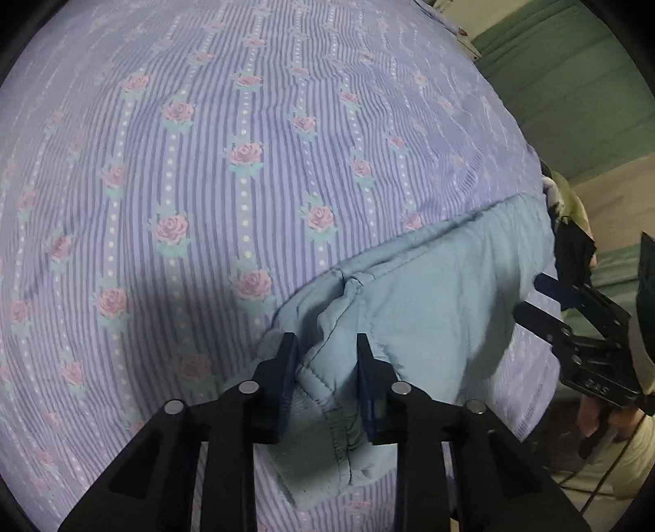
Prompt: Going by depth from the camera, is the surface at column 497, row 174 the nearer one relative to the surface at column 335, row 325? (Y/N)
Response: N.

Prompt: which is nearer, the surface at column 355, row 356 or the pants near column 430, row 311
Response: surface at column 355, row 356

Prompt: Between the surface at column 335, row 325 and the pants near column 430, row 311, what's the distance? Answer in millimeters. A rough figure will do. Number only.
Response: 71

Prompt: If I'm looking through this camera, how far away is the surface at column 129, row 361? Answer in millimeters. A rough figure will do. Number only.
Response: 114

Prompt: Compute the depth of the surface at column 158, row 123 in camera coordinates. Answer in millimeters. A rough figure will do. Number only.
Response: 128

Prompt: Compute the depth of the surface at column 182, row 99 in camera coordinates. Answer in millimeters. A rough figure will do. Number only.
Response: 136

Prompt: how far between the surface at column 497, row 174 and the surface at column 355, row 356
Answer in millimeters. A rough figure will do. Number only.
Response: 419

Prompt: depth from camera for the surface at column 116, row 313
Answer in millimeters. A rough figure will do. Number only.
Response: 114

